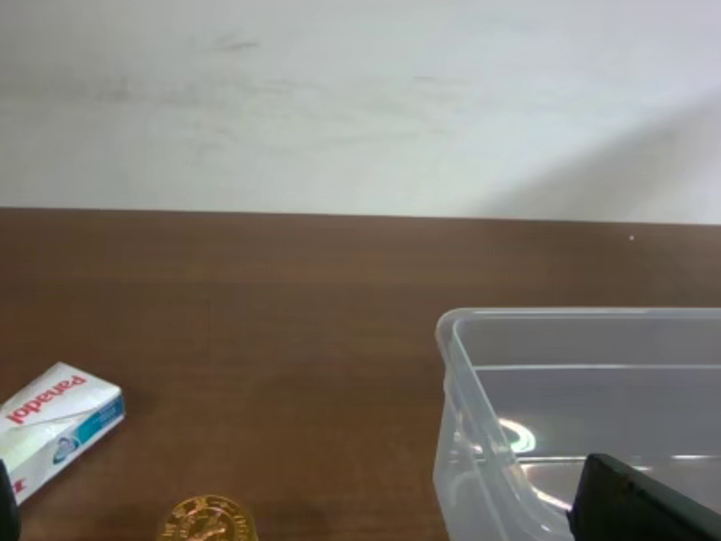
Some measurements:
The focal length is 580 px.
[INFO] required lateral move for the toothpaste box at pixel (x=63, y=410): Left.
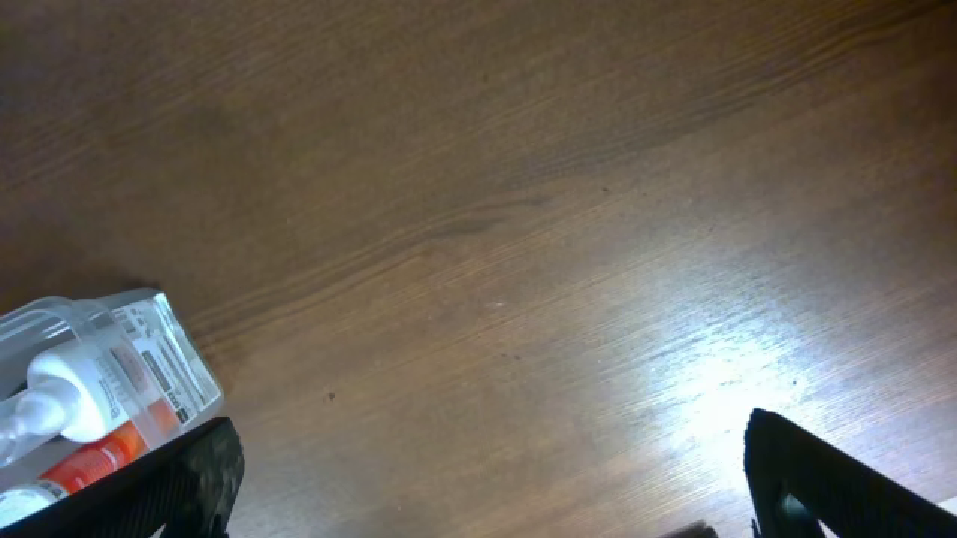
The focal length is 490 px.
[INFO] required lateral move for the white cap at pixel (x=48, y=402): Left.
